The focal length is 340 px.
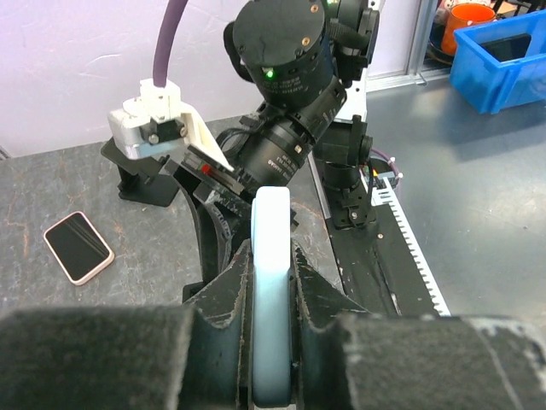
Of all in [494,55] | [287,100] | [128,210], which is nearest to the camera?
[287,100]

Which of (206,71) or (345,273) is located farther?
(206,71)

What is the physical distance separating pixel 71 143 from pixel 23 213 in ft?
0.754

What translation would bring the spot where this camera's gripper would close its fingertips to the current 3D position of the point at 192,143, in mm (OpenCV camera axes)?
(-55, -60, 71)

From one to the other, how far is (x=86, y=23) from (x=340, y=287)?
662 mm

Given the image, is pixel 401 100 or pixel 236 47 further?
pixel 401 100

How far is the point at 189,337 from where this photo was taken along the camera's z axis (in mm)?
41

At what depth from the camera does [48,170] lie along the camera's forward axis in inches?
28.79

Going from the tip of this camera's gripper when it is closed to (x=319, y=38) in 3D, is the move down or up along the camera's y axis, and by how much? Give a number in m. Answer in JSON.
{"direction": "up", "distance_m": 0.115}

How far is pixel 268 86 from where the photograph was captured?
217 mm

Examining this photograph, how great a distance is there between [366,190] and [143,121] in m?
0.451

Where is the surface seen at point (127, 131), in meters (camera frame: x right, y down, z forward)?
(-0.087, -0.043, 0.193)

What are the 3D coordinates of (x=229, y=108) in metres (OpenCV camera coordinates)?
(-0.115, -0.234, 0.800)

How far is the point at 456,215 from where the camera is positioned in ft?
1.770

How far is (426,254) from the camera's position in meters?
0.504

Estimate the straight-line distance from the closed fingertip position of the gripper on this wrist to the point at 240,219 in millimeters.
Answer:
101

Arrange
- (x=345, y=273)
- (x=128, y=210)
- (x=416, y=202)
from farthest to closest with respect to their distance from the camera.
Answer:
(x=128, y=210) → (x=416, y=202) → (x=345, y=273)

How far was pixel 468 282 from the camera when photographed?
1.543ft

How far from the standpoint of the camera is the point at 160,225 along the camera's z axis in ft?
1.968

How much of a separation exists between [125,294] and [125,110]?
40.6cm

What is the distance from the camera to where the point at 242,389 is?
7.5cm

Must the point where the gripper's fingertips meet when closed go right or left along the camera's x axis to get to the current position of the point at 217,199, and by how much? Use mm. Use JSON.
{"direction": "left", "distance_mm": 39}

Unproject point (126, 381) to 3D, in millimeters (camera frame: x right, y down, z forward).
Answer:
(-14, 16, 30)

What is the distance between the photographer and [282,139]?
0.257 meters

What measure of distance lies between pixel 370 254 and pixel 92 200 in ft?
1.762

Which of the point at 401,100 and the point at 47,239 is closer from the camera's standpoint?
the point at 47,239

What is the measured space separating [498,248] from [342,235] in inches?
9.11
